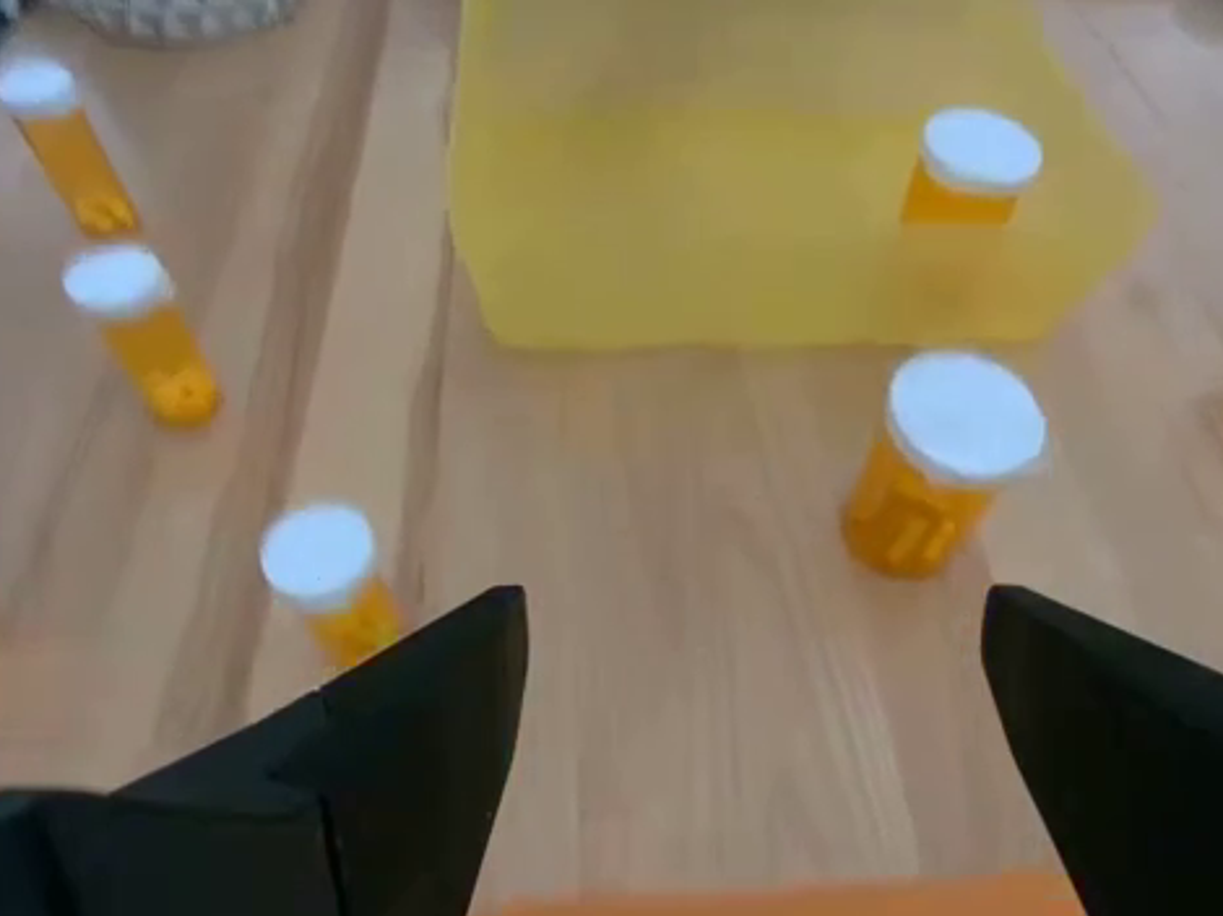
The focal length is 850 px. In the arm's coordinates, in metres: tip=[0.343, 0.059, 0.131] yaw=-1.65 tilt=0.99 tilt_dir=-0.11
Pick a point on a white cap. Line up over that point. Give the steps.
White cap: at (966, 417)
Spot straight below the gripper: (685, 856)
Gap right in the image ≈ 0.075 m
Gap up in the image ≈ 0.103 m
Image right, in the arm's axes = (cos(yaw), sin(yaw)) = (cos(-1.65), sin(-1.65)) = (-0.079, -0.997)
Image up, in the arm's axes = (-sin(yaw), cos(yaw)) = (0.997, -0.079)
Move = gap right × image right + gap up × image up = 0.075 × (-0.079, -0.997) + 0.103 × (0.997, -0.079) = (0.097, -0.083) m
New position = tip + move = (0.343, 0.059) + (0.097, -0.083) = (0.440, -0.024) m
Distance to move = √(0.097² + (-0.083)²) = 0.128 m
Already lined up (within 0.02 m)? 0.128 ≥ 0.02, so no
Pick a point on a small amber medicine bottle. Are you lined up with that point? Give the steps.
Small amber medicine bottle: at (115, 282)
Spot straight below the gripper: (685, 856)
Gap right in the image ≈ -0.174 m
Gap up in the image ≈ 0.141 m
Image right, in the arm's axes = (cos(yaw), sin(yaw)) = (cos(-1.65), sin(-1.65)) = (-0.079, -0.997)
Image up, in the arm's axes = (-sin(yaw), cos(yaw)) = (0.997, -0.079)
Move = gap right × image right + gap up × image up = -0.174 × (-0.079, -0.997) + 0.141 × (0.997, -0.079) = (0.154, 0.162) m
New position = tip + move = (0.343, 0.059) + (0.154, 0.162) = (0.497, 0.221) m
Distance to move = √(0.154² + 0.162²) = 0.224 m
Lined up (within 0.02 m)? 0.224 ≥ 0.02, so no
